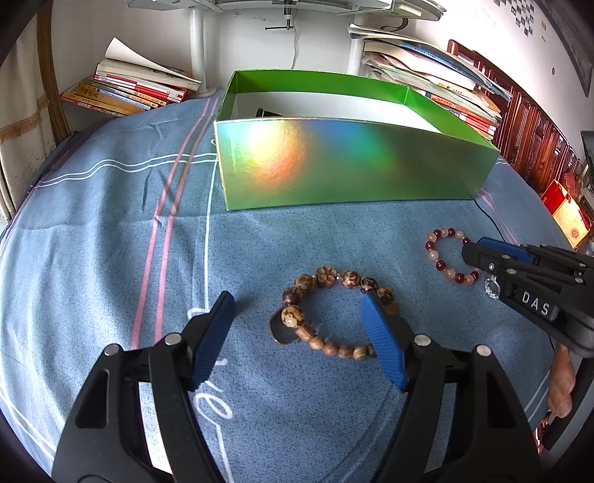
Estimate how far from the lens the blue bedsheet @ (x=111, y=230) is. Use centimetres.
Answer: around 14.5 cm
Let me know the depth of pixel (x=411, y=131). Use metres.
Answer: around 0.135 m
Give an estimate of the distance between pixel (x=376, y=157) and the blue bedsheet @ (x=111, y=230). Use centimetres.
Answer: around 21.9 cm
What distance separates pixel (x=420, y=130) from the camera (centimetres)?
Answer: around 13.5 cm
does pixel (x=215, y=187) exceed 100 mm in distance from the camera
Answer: yes
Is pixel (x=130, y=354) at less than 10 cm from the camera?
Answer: yes
